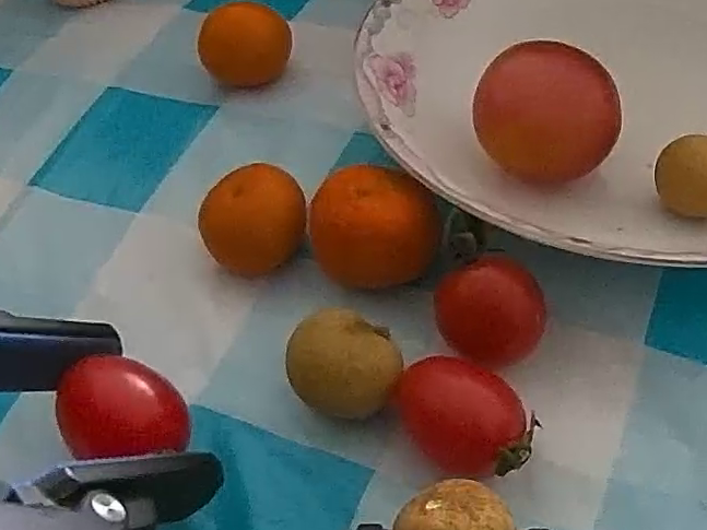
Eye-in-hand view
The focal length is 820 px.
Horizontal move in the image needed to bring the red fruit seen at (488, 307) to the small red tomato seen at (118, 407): left.
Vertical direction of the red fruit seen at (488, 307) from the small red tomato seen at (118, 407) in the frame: up
